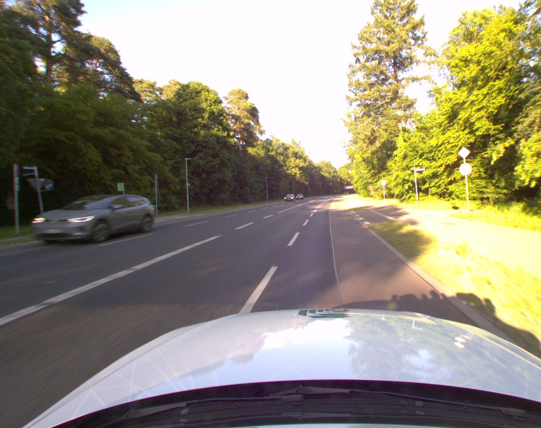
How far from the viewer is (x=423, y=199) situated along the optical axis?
2906 centimetres

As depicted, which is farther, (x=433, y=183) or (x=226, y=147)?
(x=226, y=147)

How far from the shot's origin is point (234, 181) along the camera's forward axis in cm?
5471

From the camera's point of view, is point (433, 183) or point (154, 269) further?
point (433, 183)

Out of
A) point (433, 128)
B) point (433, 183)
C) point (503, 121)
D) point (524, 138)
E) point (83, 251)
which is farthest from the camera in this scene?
point (433, 128)

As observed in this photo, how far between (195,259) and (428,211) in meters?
18.2

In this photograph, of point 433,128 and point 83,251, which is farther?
point 433,128

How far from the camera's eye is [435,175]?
88.7ft

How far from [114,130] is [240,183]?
1359 inches

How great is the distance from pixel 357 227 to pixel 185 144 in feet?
95.4

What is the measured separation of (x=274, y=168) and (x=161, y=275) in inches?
2753

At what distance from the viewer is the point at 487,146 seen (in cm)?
2366

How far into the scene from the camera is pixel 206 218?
71.8 ft

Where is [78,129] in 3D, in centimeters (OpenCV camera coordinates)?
(-1425, -644, 2565)

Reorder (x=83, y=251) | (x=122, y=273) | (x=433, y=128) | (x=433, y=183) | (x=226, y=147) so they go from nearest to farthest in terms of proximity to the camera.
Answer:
(x=122, y=273), (x=83, y=251), (x=433, y=183), (x=433, y=128), (x=226, y=147)

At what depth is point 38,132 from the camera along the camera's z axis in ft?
85.1

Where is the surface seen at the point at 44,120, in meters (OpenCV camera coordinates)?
(-15.69, -6.63, 24.28)

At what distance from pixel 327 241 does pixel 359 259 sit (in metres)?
2.67

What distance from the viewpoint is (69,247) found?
10533mm

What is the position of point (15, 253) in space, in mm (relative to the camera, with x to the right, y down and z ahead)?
(-6882, 1023, 9863)

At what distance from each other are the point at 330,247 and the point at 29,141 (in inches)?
998

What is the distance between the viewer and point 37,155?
82.9 feet

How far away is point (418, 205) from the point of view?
2415cm
